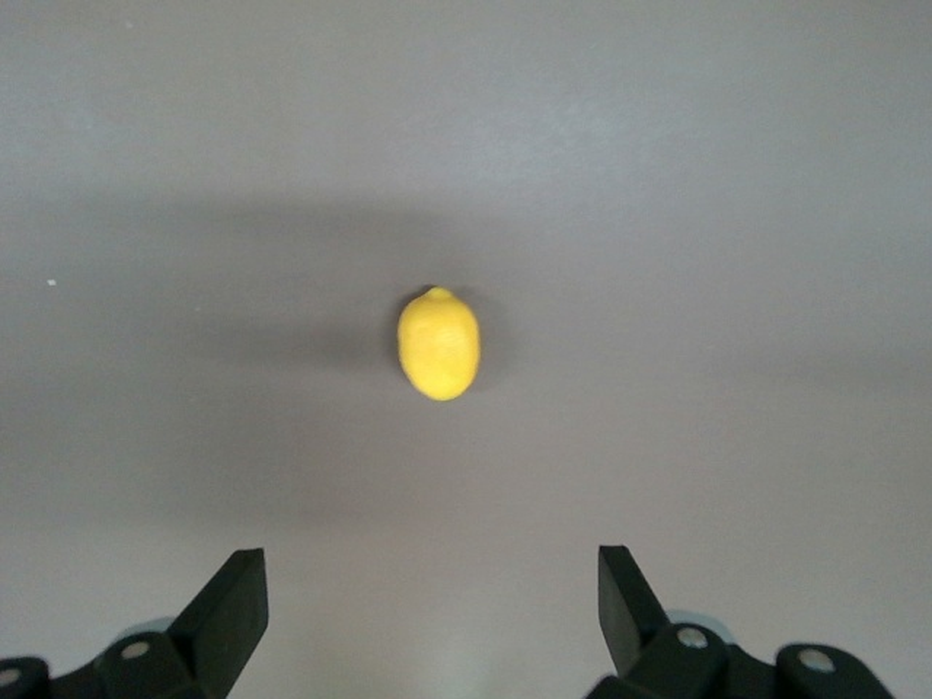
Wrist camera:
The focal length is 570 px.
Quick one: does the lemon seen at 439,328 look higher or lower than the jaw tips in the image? Higher.
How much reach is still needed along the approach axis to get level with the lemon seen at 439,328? 10.7 inches.
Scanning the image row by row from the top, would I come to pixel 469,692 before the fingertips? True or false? False.
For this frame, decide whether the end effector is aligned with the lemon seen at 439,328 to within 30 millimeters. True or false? false
